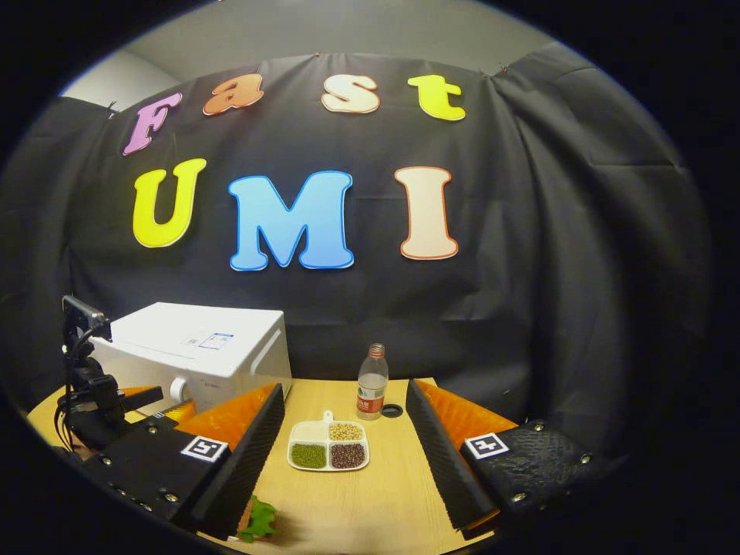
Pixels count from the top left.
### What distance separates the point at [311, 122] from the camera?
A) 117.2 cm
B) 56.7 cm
B

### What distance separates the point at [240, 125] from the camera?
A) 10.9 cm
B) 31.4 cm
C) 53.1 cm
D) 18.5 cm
C

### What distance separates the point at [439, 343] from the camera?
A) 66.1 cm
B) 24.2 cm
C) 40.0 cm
A

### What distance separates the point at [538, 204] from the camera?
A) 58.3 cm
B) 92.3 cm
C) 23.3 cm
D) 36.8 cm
A

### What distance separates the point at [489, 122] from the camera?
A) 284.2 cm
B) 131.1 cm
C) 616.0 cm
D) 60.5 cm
D

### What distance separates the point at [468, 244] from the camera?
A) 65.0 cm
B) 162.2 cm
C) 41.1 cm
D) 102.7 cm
A

